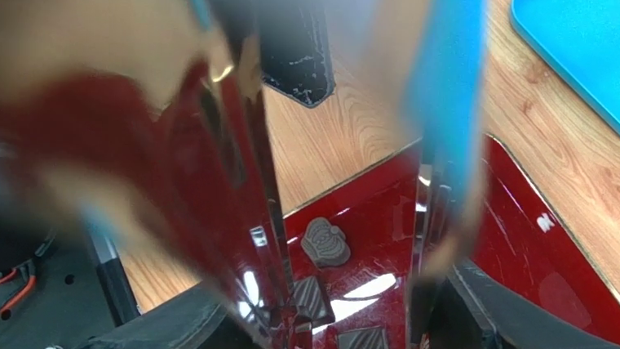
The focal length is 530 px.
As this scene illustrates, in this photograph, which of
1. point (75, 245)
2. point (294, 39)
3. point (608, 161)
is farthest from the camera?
point (75, 245)

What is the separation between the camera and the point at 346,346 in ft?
0.882

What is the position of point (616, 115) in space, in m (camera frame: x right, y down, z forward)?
(0.174, -0.034, 0.286)

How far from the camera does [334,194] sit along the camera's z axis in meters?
0.296

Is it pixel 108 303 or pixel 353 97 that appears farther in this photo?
pixel 353 97

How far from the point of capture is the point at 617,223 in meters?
0.274

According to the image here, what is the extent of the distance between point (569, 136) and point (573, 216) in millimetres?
49

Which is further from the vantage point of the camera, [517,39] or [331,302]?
[517,39]

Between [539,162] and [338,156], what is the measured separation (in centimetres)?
11.8

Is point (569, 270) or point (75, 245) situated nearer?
point (569, 270)

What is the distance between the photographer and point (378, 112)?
326 millimetres

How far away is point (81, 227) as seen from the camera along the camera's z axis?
1.072 ft

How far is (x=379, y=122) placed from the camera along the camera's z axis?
0.323 m

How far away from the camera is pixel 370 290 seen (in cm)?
28.3

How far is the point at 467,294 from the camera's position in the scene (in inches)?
3.75

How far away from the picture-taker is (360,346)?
0.267m

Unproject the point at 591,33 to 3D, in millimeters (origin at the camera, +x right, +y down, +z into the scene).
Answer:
(175, -88, 317)

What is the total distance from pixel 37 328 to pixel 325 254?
17.0cm

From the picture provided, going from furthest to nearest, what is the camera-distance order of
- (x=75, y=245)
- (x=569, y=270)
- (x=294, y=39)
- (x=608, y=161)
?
(x=75, y=245), (x=608, y=161), (x=569, y=270), (x=294, y=39)

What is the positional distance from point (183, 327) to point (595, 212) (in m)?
0.263

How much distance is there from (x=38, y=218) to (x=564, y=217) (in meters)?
0.295

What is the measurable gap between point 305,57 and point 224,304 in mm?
106

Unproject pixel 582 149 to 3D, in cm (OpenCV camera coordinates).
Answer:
(15.8, -1.5, 29.3)
